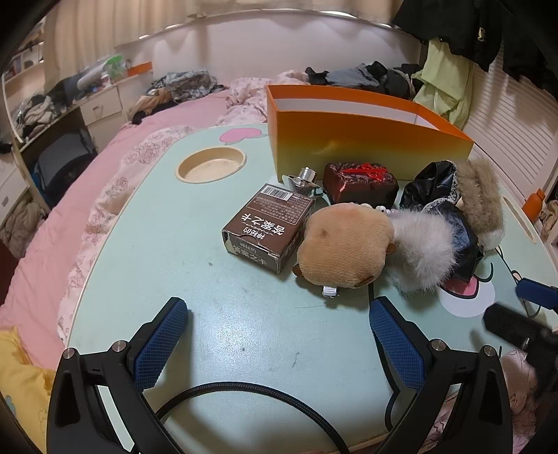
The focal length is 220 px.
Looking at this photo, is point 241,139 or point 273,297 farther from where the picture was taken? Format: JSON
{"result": "point 241,139"}

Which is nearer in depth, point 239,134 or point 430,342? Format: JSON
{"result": "point 430,342"}

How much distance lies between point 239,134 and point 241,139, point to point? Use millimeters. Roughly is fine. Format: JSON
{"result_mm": 17}

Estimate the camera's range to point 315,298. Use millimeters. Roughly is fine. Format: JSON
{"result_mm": 117}

